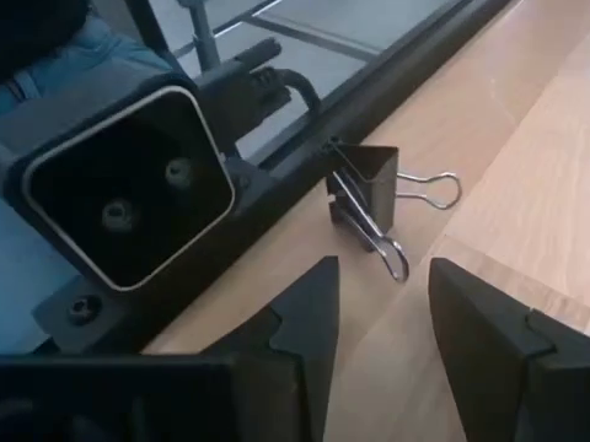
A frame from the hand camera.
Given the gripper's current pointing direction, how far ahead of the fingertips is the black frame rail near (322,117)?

64 mm

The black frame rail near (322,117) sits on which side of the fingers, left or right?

Left

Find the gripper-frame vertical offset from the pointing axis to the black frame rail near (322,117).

Up: 39 mm

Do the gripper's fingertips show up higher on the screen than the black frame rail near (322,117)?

No

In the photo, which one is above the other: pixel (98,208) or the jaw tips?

Pixel (98,208)

